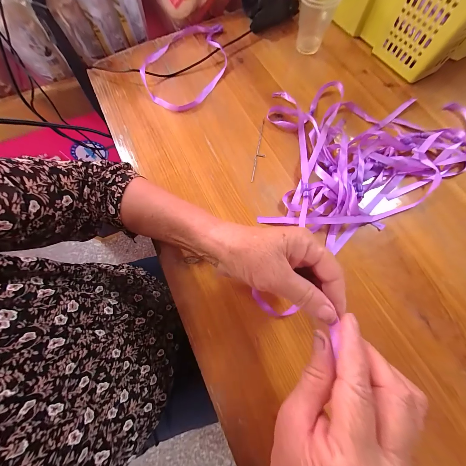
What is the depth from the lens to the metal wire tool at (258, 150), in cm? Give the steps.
Opposite edges: (265, 118), (251, 182)
Physical span across the line of sight ~ 10.4 cm
Span in the image = sqrt((265 - 251)**2 + (182 - 118)**2) = 66 px
Focal length ~ 200 px
Depth = focal length * physical span / span in the image = 200 * 10.4 / 66 = 31.5 cm
